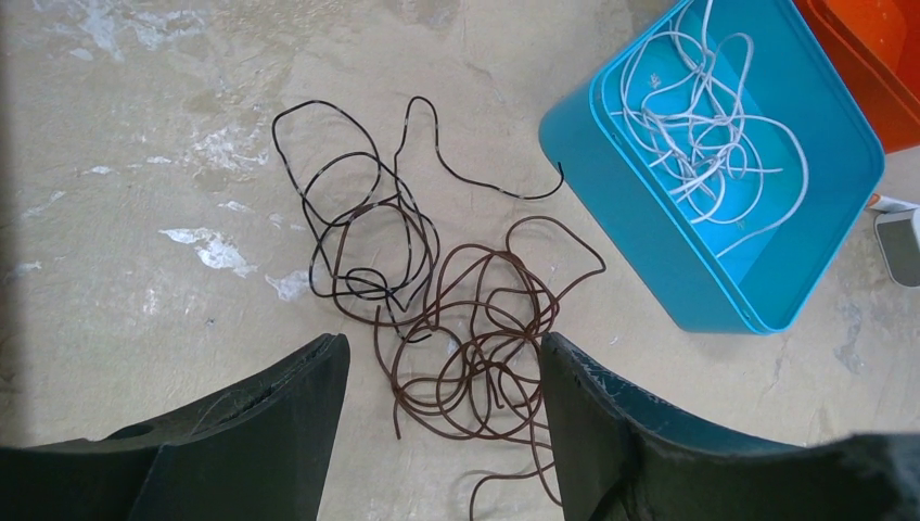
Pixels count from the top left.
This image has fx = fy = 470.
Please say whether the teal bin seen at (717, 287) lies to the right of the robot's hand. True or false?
true

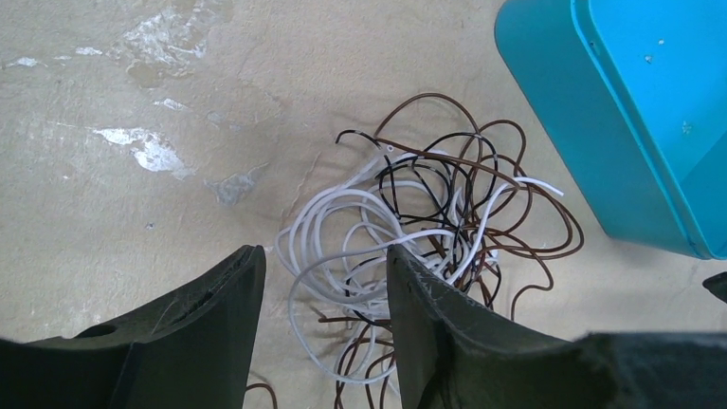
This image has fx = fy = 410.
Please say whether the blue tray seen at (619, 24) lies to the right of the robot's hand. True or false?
true

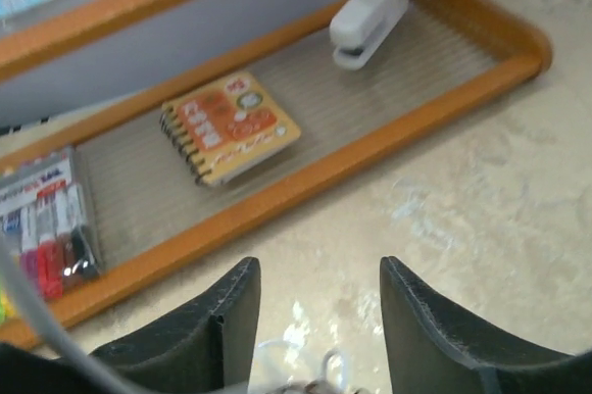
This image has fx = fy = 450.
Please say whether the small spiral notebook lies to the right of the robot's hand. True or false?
false

